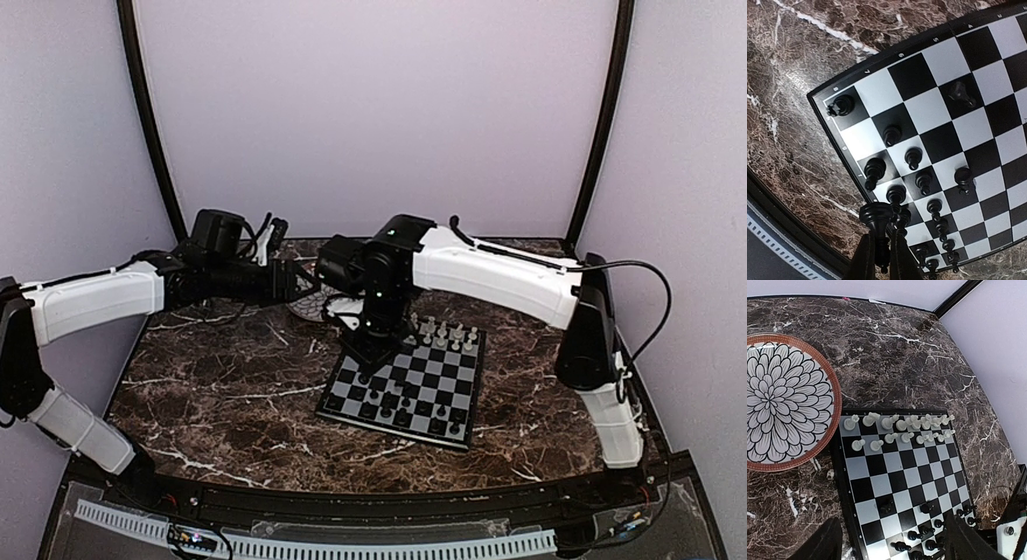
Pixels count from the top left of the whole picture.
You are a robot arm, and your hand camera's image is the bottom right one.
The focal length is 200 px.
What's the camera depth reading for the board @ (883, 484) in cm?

29.0 cm

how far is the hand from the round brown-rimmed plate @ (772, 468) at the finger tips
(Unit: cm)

16.9 cm

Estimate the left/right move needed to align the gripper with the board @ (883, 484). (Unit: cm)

left: 1.2 cm

